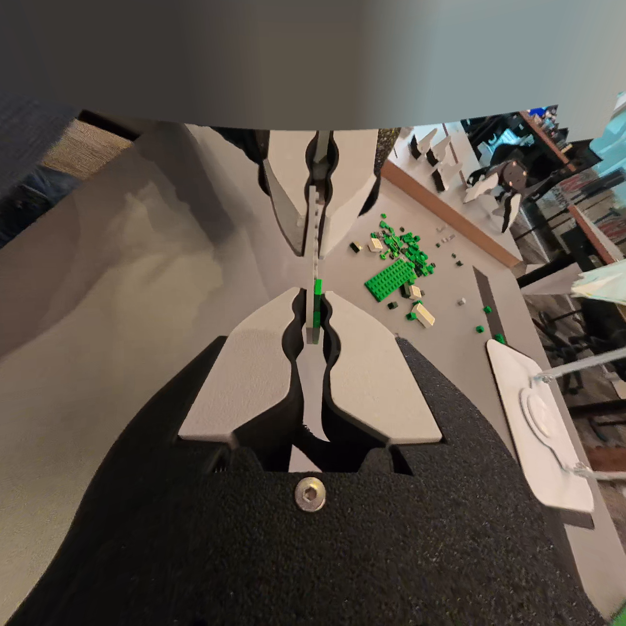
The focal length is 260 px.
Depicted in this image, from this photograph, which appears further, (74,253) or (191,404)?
(74,253)

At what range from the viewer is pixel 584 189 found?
271.8cm

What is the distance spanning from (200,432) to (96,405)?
0.467 feet

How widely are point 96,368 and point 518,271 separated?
12.358 ft

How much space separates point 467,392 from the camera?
0.35 m

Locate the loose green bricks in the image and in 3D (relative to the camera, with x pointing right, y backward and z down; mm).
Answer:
(403,247), at (151, -439, -110)

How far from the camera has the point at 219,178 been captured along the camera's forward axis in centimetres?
29.7

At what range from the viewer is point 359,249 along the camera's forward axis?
1.177ft

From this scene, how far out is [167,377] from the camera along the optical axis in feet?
0.60

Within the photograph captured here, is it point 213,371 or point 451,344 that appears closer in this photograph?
point 213,371

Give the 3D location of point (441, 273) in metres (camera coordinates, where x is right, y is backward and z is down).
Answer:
(0.228, -0.468, -0.070)

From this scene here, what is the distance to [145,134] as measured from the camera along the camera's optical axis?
272 mm

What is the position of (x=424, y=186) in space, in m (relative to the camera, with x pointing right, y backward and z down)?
(0.230, -0.540, -0.261)

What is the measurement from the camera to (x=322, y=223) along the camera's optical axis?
0.462ft

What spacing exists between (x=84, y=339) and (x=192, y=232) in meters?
0.13

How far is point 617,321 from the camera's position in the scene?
1.30 metres

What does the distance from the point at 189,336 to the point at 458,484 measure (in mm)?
195

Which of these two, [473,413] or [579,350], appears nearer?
[473,413]

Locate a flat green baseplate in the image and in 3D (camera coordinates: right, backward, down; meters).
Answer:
(389, 279), at (0.106, -0.363, -0.046)
